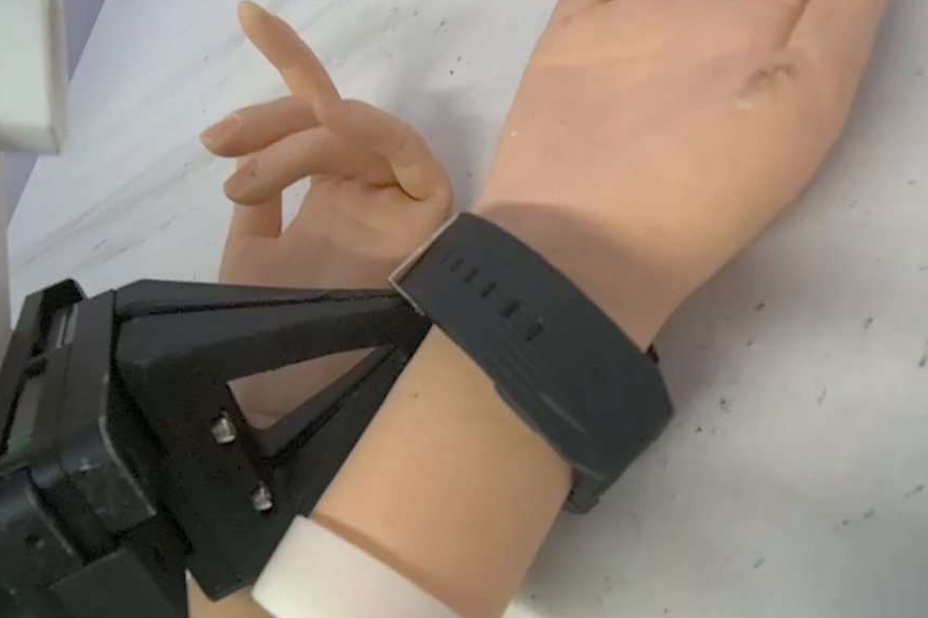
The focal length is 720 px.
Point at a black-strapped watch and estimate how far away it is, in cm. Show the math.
Position in the image: (572, 375)
Opposite edges: (449, 223), (632, 460)
Apparent span = sqrt((632 - 449)^2 + (460 - 223)^2) = 299 px
True span: about 6.2 cm
Distance from the camera = focal length * true span / apparent span = 720 * 6.2 / 299 = 14.9 cm
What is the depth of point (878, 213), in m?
0.170
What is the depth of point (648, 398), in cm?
14.4
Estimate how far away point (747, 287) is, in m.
0.184
